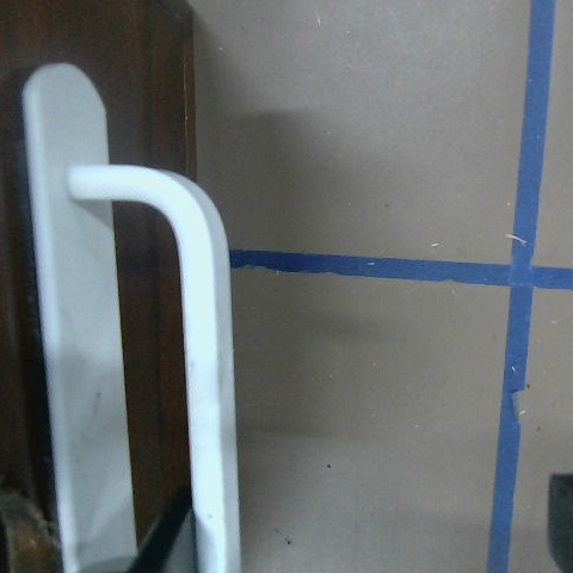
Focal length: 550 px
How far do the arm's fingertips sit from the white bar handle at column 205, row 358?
6.6 cm

